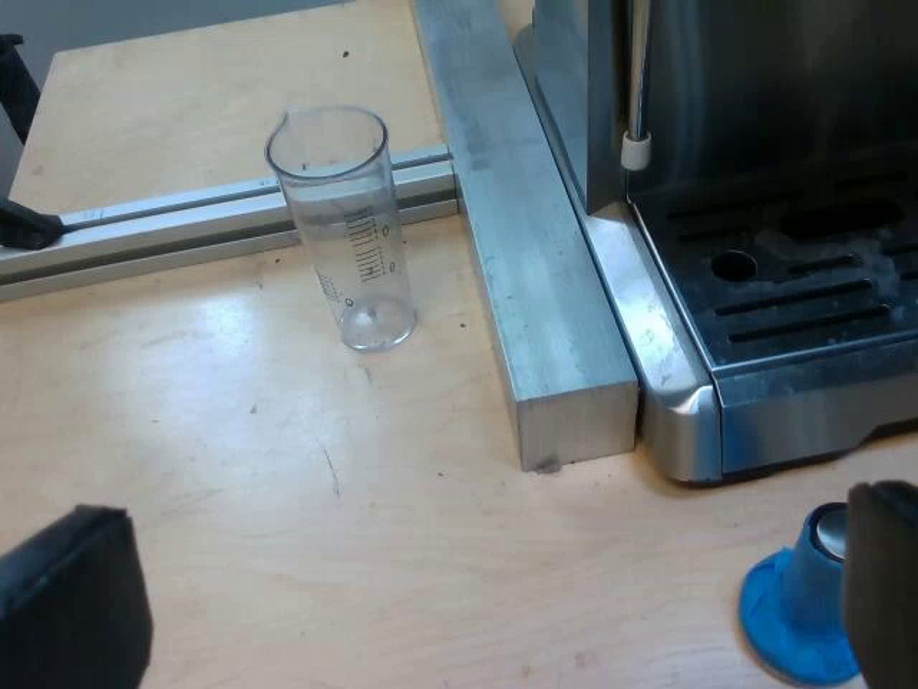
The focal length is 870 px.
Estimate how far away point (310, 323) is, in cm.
46.4
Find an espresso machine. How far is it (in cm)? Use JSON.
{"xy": [803, 302], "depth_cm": 36.2}
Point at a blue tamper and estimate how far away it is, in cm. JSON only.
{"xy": [796, 620], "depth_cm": 30.9}
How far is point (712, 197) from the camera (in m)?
0.41
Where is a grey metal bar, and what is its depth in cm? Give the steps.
Pixel: (538, 287)
Endpoints: (471, 238), (574, 213)
Span in the image = sqrt((574 - 471)^2 + (238 - 213)^2) = 106 px
True span: about 5.2 cm
Depth = focal length * true span / span in the image = 870 * 5.2 / 106 = 42.7 cm
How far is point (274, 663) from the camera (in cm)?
34.5
